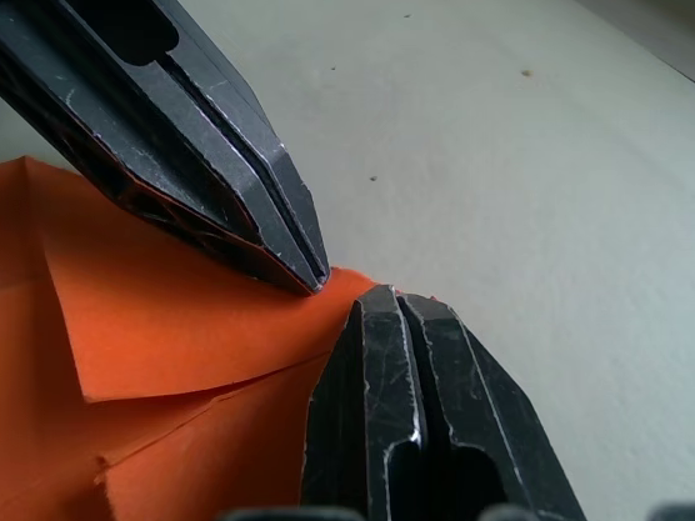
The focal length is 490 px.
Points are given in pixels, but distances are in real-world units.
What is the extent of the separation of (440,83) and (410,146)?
3.2 centimetres

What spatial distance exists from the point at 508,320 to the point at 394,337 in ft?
0.153

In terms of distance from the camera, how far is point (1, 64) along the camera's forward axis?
3.10 inches

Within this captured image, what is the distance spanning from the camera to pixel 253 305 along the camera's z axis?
10.3 cm

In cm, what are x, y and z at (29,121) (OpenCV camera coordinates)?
(-5.6, -2.5, 8.7)

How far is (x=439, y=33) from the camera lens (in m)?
0.170

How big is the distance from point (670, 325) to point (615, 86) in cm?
9.1

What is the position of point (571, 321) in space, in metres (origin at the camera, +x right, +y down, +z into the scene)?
(0.053, 0.014, 0.113)

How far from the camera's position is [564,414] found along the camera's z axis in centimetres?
10.1

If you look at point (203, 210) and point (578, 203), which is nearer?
point (203, 210)

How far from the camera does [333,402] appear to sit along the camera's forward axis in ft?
0.220

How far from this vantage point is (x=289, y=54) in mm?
154

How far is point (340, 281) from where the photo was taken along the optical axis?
111 millimetres

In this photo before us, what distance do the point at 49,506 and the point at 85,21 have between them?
8.0 cm

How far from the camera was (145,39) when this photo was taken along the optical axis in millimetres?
86

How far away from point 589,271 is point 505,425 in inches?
2.92

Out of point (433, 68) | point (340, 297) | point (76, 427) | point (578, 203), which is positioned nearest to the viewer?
point (76, 427)

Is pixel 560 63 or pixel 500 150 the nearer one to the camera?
pixel 500 150

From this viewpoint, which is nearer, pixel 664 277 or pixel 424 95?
pixel 664 277

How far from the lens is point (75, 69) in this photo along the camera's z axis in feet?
0.260

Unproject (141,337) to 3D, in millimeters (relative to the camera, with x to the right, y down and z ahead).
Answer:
(-39, 15, 93)

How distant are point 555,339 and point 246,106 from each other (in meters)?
0.083

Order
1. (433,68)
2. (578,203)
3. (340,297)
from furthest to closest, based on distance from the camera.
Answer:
(433,68) > (578,203) > (340,297)
